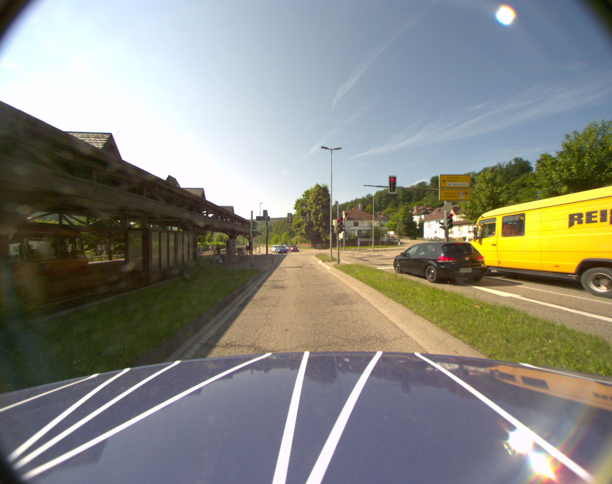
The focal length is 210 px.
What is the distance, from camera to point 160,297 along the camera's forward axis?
262 inches

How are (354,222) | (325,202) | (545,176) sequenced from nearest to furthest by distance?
1. (545,176)
2. (325,202)
3. (354,222)

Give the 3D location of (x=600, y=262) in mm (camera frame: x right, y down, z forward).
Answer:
(7252, 453, 5311)

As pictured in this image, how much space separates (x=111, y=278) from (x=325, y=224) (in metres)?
44.0

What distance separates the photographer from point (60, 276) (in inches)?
522

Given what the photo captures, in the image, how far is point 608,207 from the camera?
5.20 metres

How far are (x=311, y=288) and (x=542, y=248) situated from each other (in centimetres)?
731

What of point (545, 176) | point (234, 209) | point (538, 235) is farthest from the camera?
point (234, 209)

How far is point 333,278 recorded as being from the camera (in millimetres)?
9839

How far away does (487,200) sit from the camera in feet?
75.9

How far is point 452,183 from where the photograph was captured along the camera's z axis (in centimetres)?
1583

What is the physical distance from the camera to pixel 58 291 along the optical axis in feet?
35.6

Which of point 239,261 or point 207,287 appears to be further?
point 239,261

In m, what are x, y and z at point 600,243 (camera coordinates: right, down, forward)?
(7.22, -0.02, 5.29)

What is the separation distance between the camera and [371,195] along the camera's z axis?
35.8 metres

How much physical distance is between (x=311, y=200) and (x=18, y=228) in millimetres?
56206

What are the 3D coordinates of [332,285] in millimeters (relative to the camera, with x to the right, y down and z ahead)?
(971, 1595, 8420)

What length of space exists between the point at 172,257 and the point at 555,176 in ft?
73.2

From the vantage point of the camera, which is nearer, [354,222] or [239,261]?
[239,261]

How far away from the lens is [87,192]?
517 centimetres

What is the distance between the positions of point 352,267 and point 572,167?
1429 cm

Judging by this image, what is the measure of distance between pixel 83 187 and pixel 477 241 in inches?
506

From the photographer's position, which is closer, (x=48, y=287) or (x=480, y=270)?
(x=480, y=270)
